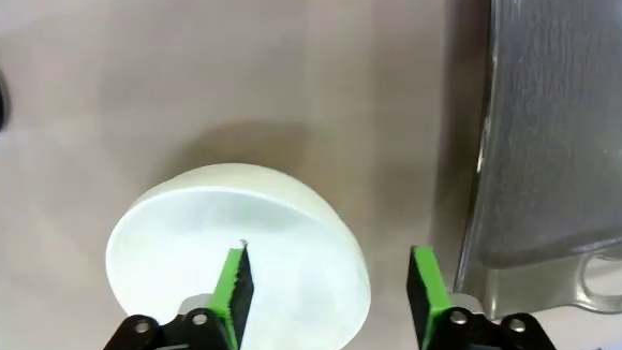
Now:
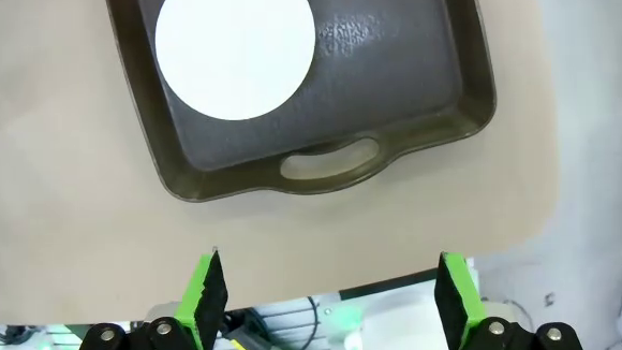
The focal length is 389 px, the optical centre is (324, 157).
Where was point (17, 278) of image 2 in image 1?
[58, 335]
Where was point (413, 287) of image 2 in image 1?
hidden
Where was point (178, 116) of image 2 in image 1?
[494, 194]
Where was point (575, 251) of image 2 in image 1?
hidden
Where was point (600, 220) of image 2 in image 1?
hidden
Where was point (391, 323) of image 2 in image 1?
out of view
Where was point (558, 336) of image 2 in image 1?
on the gripper
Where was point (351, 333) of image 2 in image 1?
out of view
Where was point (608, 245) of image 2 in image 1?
hidden
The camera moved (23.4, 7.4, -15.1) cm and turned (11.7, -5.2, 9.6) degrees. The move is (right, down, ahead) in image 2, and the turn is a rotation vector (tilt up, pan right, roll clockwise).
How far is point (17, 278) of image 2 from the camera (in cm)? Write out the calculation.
Match in image 1: (58, 335)
Lens distortion: too large to triangulate
Estimated depth ~ 38.1 cm
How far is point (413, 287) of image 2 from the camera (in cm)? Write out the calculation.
Match in image 1: hidden, so can't triangulate
Estimated depth ~ 51.0 cm
